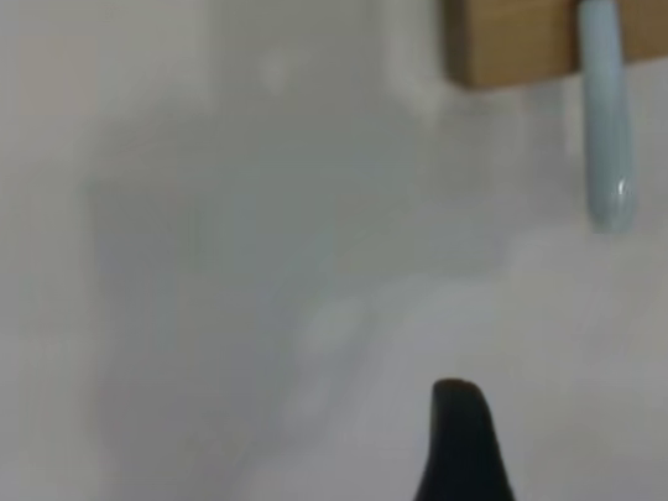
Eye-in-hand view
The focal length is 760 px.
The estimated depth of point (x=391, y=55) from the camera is 23.2 cm.
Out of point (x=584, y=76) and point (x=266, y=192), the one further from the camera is point (x=266, y=192).
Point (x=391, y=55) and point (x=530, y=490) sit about 16.3 cm from each other.
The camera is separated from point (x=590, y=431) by 27.2 cm.
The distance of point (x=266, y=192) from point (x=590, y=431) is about 14.4 cm.
